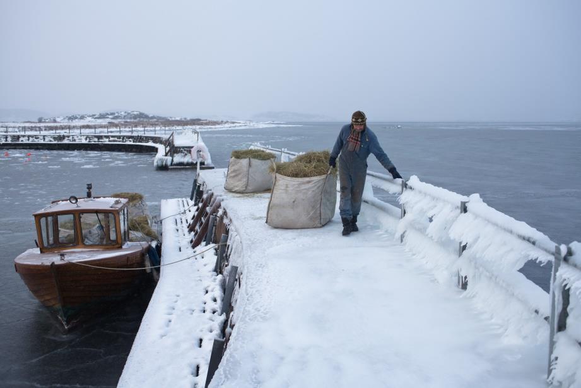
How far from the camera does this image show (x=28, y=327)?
30.0ft

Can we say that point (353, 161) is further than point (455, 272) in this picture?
Yes

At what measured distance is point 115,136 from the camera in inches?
2576

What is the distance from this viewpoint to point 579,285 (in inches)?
102

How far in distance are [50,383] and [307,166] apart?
5129 mm

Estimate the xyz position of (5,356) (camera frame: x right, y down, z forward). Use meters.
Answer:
(-4.73, 2.69, 8.06)

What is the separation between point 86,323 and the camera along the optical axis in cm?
940

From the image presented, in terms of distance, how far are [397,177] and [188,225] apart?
8129 mm

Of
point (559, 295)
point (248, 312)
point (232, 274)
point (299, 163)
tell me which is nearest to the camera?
point (559, 295)

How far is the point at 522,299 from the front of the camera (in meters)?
3.40

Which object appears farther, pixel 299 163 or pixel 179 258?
pixel 179 258

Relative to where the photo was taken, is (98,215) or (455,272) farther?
(98,215)

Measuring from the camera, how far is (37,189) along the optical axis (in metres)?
25.0

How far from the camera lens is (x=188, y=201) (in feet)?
57.0

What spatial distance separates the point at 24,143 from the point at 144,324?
208ft

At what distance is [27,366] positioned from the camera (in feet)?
25.4

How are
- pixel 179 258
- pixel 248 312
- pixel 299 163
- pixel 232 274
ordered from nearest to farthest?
1. pixel 248 312
2. pixel 232 274
3. pixel 299 163
4. pixel 179 258

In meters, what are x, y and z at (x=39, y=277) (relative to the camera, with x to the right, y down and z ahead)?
(-4.40, 1.45, 8.50)

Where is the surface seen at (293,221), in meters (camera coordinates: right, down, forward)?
(0.04, 0.43, 7.57)

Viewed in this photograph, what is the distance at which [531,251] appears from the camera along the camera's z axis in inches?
123

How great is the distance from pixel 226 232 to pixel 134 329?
2.69 metres

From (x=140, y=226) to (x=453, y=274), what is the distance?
31.0 ft

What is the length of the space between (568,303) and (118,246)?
8.28 metres
